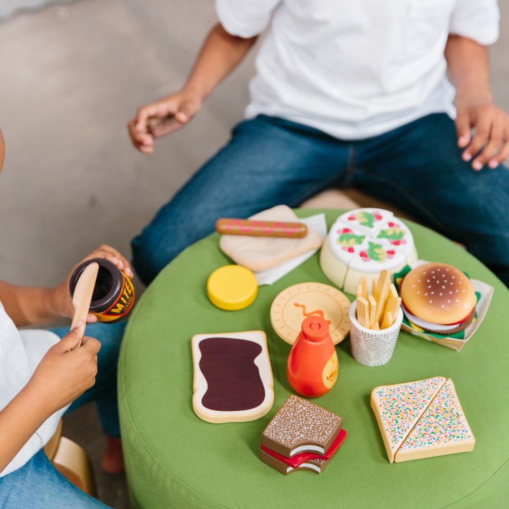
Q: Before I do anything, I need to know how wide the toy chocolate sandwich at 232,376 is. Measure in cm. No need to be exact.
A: ~10 centimeters
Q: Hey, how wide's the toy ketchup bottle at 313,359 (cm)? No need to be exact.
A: ~5 centimeters
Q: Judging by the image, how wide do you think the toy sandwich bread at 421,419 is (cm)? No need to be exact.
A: ~9 centimeters
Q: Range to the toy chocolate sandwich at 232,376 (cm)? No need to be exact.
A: ~93 centimeters
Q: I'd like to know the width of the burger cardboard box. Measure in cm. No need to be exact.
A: ~11 centimeters
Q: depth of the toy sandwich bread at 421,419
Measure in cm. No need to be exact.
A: ~88 centimeters
